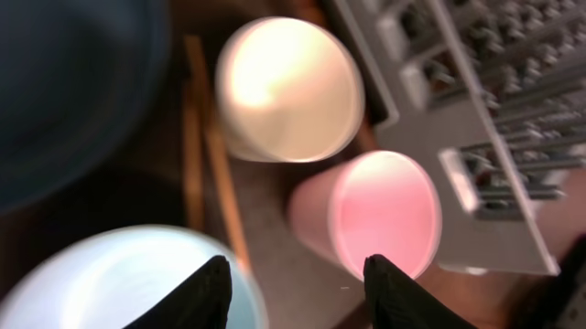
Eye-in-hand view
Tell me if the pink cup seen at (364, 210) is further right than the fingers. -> Yes
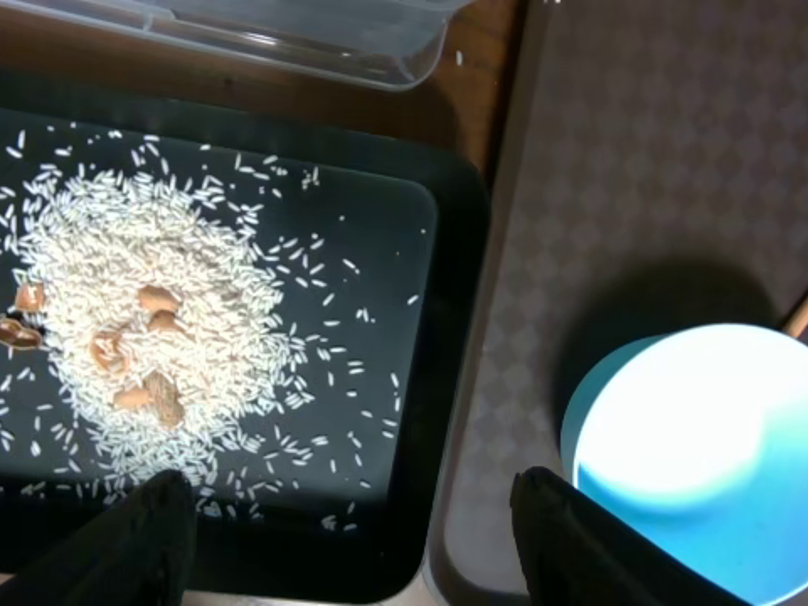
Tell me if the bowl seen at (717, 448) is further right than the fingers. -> Yes
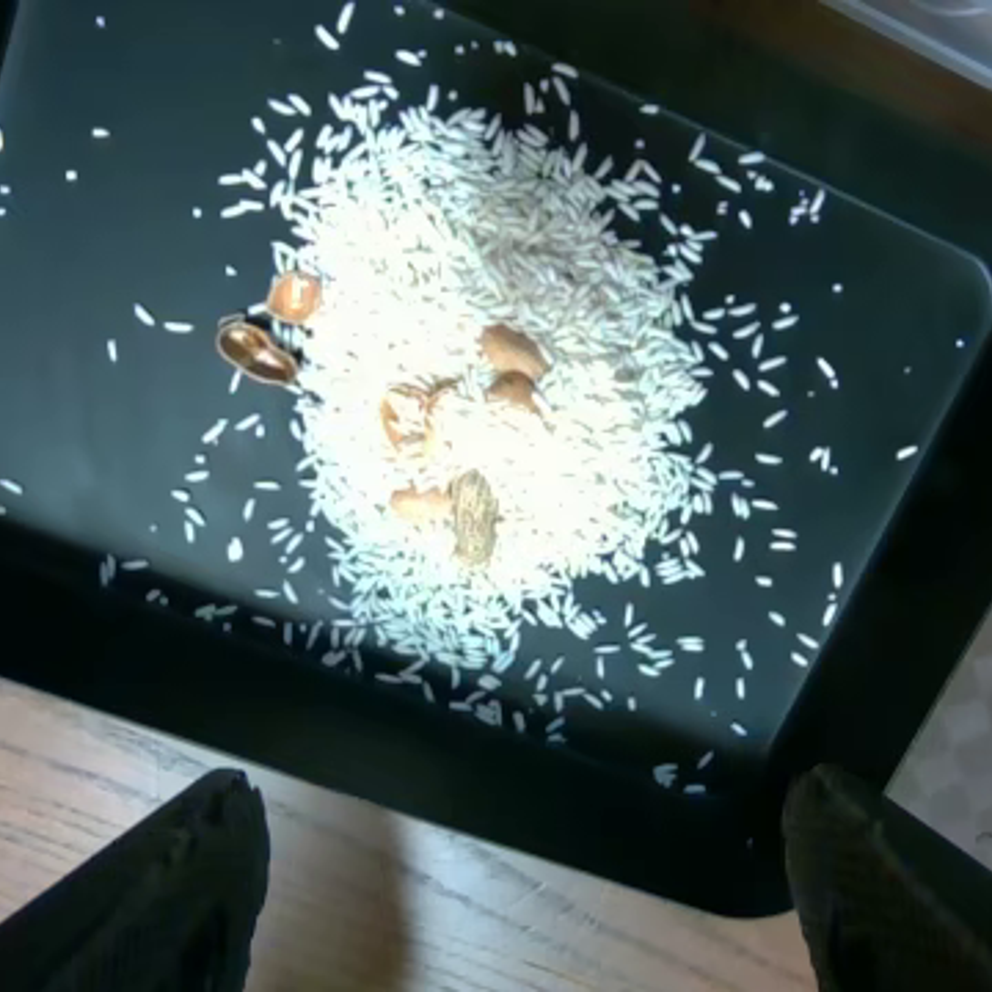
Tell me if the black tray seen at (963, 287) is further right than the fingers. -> Yes
